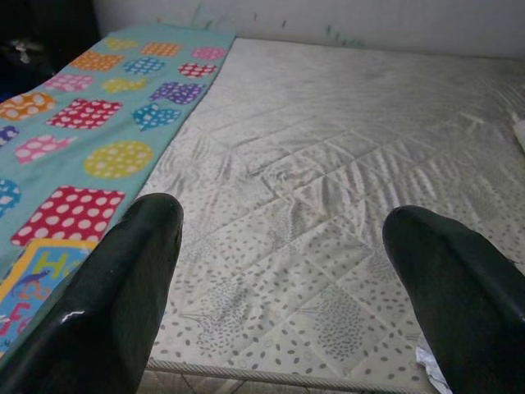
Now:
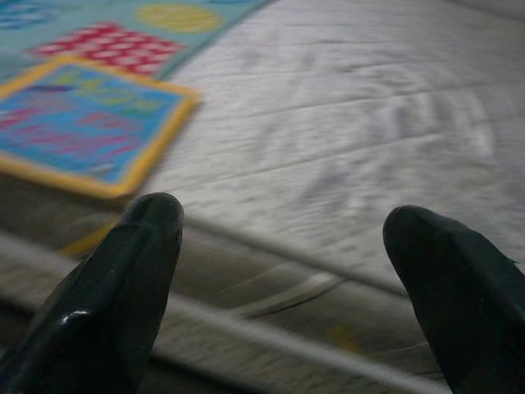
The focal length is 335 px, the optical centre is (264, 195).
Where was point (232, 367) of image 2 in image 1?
out of view
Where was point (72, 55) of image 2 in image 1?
[43, 233]
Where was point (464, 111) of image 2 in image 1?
[348, 189]
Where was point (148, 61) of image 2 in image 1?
[99, 219]
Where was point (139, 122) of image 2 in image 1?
hidden
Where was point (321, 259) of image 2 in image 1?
[230, 368]
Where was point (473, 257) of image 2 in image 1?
on the gripper
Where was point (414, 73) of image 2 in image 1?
[312, 157]
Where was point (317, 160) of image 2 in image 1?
[230, 280]
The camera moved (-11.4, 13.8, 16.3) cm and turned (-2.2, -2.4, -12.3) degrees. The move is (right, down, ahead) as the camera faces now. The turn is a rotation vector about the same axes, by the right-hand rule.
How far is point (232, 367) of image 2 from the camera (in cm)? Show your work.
In image 1: out of view, so can't triangulate
Depth: about 34.3 cm
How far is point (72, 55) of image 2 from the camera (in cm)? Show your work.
In image 1: (43, 233)
Lens distortion: small
With the camera's turn undone = (43, 233) rotated by (2.2, 2.4, 12.3) degrees = (61, 174)
Disparity in y = 174 - 55 = 119 px
Pixels from centre = 174 - 195 = -21 px
Depth = (focal length * move down - pixels from centre * move ahead) / disparity = (335 * 13.8 - (-21) * 16.3) / 119 = (4623 - (-342.3)) / 119 = 4965.3 / 119 = 41.7 cm
